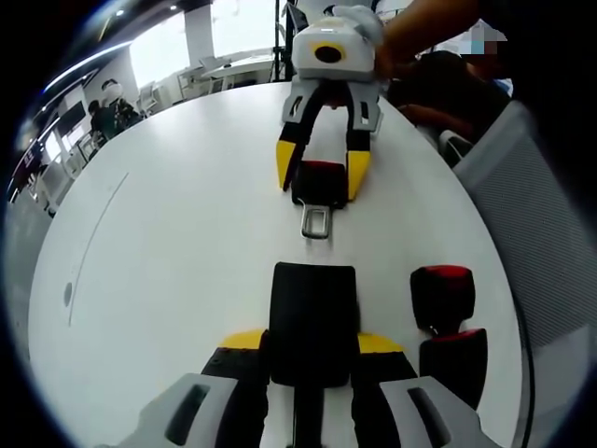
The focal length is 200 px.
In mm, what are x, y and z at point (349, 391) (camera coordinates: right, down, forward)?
(29, 104, 101)

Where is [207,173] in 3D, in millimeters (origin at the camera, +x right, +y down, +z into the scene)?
(-125, -82, 219)

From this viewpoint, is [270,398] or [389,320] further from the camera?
[389,320]

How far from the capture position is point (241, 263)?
0.154 metres

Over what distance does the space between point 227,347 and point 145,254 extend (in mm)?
154

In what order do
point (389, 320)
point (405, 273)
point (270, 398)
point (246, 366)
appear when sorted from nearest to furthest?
1. point (246, 366)
2. point (270, 398)
3. point (389, 320)
4. point (405, 273)

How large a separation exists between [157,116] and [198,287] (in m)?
0.705

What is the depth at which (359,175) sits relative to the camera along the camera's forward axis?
171mm

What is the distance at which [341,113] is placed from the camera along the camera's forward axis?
0.315 meters

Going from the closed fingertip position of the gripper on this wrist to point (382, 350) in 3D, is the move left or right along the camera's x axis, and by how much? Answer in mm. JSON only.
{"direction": "right", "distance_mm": 33}

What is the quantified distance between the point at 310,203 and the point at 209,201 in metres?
0.110

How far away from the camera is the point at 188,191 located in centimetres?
20.2

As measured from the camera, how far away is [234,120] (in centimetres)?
30.7

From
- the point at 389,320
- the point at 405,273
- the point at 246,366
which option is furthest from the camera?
the point at 405,273

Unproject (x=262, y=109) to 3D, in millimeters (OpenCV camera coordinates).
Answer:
(-88, -259, 332)

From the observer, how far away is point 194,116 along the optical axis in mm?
358

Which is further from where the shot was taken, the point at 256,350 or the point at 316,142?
the point at 316,142

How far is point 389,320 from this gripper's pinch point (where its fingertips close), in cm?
6.0

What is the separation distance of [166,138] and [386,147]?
425 mm

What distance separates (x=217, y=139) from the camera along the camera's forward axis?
26.8 centimetres

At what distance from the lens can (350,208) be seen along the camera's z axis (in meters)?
0.185

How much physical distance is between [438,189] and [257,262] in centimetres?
23.2

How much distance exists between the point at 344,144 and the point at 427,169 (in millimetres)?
124

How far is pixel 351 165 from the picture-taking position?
170 mm

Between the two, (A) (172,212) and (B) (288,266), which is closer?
(B) (288,266)

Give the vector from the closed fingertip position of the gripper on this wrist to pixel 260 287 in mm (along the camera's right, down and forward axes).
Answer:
(-38, -21, 28)

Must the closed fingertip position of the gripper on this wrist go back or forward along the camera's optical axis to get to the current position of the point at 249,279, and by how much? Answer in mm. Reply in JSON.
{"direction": "forward", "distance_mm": 31}
